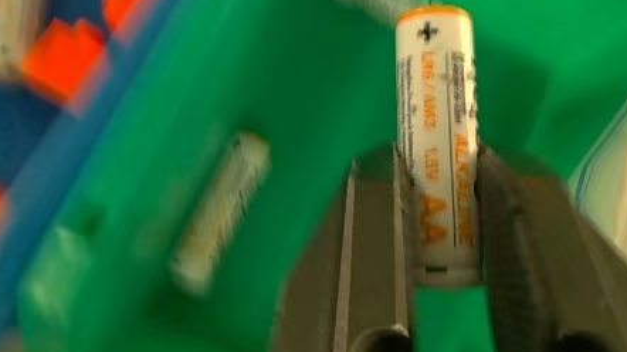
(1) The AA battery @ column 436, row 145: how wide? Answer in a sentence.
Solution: The real width of the AA battery @ column 436, row 145 is roughly 0.5 inches.
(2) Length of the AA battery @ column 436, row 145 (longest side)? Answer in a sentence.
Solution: The maximum extent of the AA battery @ column 436, row 145 is roughly 1.9 inches.
